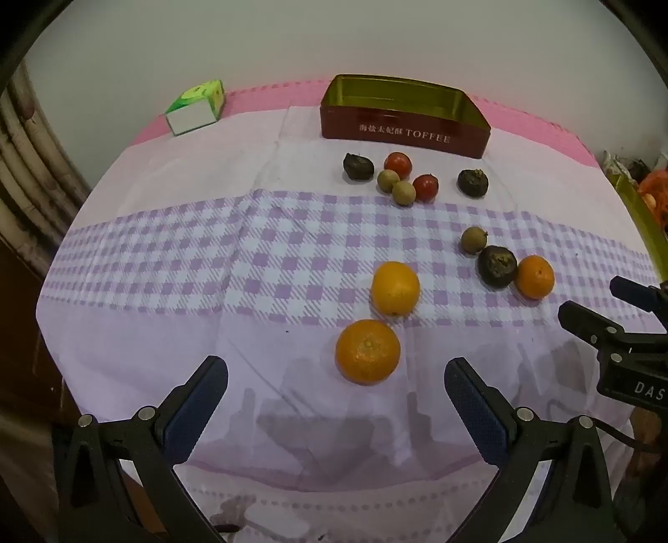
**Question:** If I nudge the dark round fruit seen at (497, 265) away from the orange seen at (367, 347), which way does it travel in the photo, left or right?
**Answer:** right

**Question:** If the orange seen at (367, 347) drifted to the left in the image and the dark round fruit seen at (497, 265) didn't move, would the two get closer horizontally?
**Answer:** no

